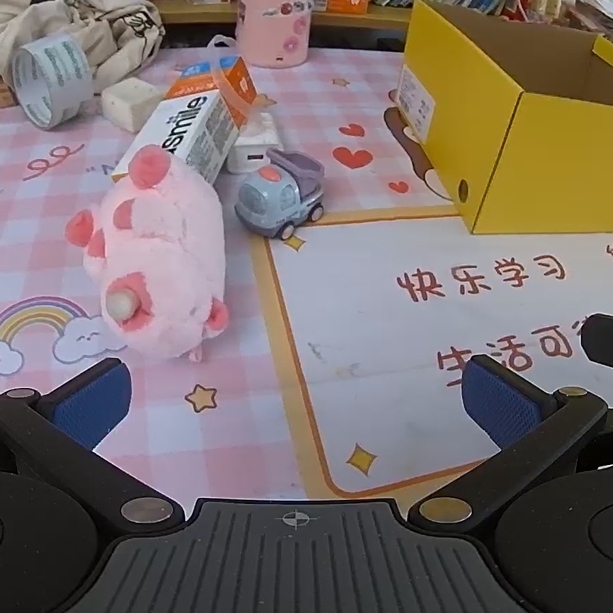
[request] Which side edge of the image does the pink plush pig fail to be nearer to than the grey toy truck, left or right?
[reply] Right
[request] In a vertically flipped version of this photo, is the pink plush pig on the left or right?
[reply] Left
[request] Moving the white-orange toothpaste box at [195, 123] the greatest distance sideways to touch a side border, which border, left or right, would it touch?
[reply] Right
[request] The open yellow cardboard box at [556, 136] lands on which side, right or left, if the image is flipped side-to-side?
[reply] Left
